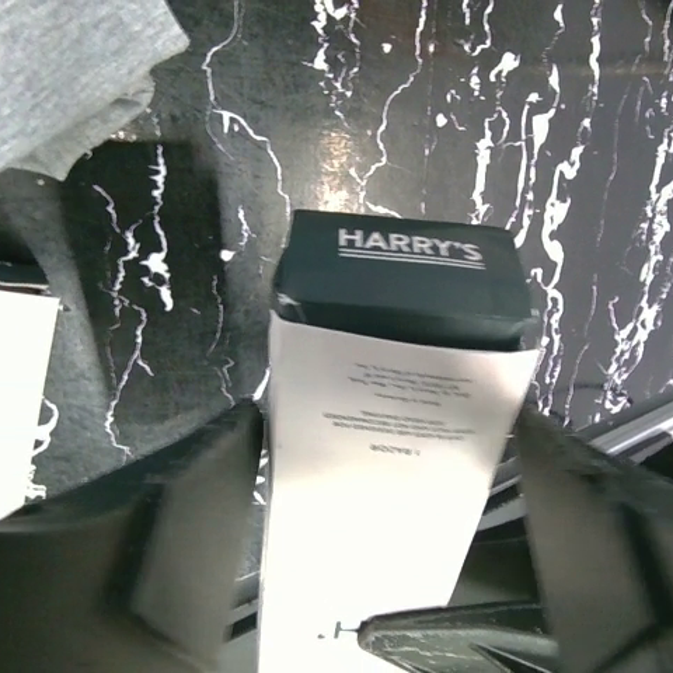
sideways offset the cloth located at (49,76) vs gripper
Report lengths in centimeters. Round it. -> 11 centimeters to the left, more or less.
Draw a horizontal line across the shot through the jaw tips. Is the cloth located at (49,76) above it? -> Yes.
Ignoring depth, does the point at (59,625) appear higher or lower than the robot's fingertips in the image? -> The point at (59,625) is lower in the image.
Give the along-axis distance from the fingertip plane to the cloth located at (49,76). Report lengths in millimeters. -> The cloth located at (49,76) is 86 millimeters ahead.
